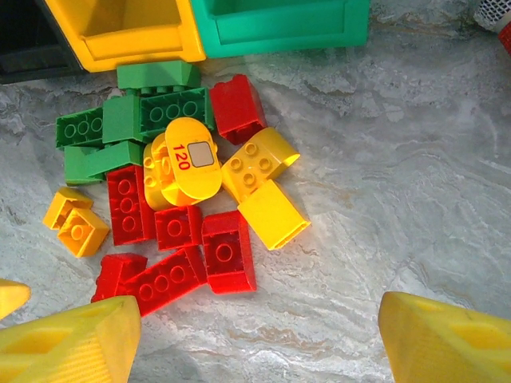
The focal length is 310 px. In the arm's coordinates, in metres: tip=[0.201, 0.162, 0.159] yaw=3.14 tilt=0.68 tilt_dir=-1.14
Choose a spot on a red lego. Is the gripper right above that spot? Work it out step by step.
Red lego: pixel (229, 263)
Where the gripper would land: (324, 270)
Error right in the image ≈ -0.065 m
Error up in the image ≈ 0.007 m
Image right, in the arm's axes = (cos(yaw), sin(yaw)) = (cos(3.14), sin(3.14)) = (-1.000, 0.002)
Image up, in the arm's axes = (-sin(yaw), cos(yaw)) = (-0.002, -1.000)
Move = error right * image right + error up * image up = -0.065 * (-1.000, 0.002) + 0.007 * (-0.002, -1.000) = (0.065, -0.007) m
New position = tip + move = (0.201, 0.162) + (0.065, -0.007) = (0.266, 0.155) m
Distance to move = sqrt(0.065^2 + (-0.007)^2) = 0.065 m
Lined up (within 0.02 m)? 0.065 >= 0.02, so no
